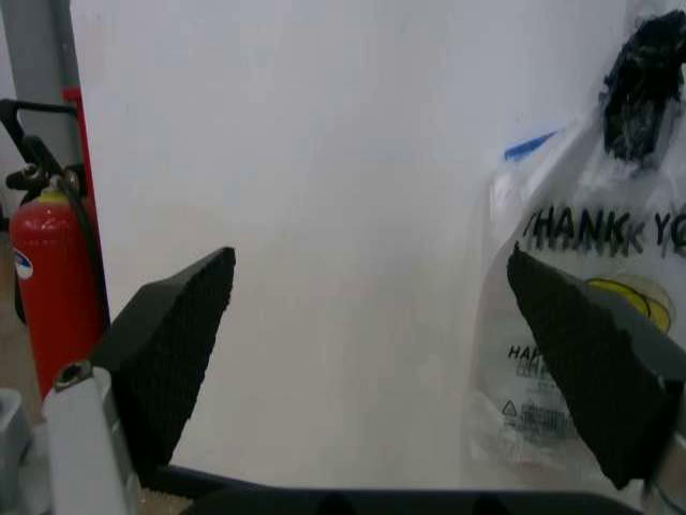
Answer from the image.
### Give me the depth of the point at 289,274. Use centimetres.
It's 54cm away.

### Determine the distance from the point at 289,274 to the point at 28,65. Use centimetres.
Close to 286cm.

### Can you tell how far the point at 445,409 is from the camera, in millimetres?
543mm.

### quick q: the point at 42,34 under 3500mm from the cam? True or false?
true

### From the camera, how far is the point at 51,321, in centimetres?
It's 59cm away.

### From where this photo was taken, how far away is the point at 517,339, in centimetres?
Looks like 47cm.

